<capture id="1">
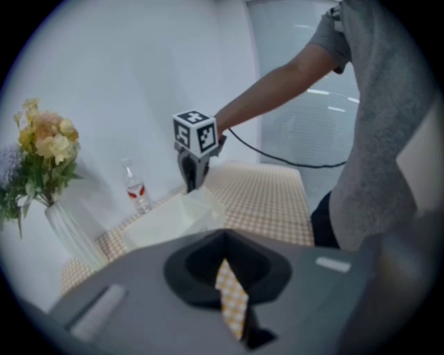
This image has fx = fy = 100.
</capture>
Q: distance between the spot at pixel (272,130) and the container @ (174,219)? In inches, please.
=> About 31.6 in.
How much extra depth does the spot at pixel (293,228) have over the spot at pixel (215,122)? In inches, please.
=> About 2.3 in.
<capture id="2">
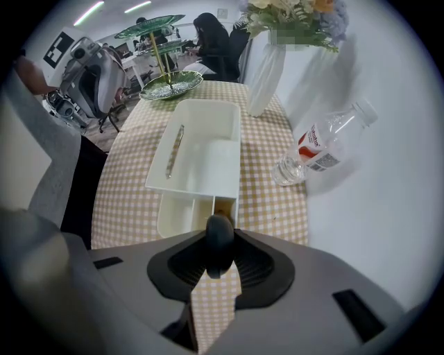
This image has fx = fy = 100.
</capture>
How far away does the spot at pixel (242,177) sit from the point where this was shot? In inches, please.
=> About 9.5 in.
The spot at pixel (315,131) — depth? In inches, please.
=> About 4.3 in.
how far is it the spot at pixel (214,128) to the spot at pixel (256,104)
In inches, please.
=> About 6.0 in.
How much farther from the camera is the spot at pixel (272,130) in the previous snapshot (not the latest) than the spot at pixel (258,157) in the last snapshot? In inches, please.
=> 16.9 in.
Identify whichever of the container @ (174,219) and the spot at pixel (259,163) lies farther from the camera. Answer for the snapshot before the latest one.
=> The spot at pixel (259,163).
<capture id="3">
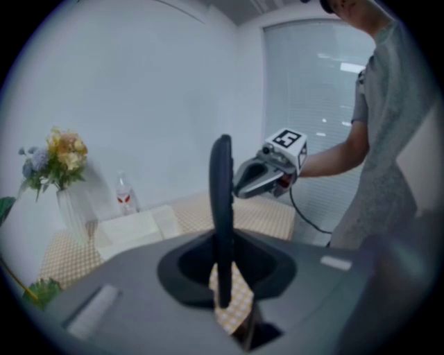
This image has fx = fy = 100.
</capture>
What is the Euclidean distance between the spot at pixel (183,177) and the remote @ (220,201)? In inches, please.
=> About 23.5 in.
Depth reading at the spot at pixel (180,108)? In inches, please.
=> About 19.7 in.
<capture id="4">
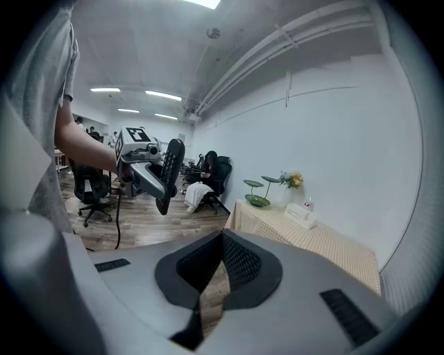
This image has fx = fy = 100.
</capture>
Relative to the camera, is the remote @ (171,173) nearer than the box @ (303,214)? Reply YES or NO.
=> YES.
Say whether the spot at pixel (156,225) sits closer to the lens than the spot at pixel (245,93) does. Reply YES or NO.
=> YES.
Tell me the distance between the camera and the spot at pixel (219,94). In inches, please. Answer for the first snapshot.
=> About 26.6 in.
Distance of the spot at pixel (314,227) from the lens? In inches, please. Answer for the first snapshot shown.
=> About 9.9 in.
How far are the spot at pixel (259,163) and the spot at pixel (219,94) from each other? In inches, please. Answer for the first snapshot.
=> About 24.7 in.
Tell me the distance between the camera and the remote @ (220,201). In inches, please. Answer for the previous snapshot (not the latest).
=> About 3.3 in.
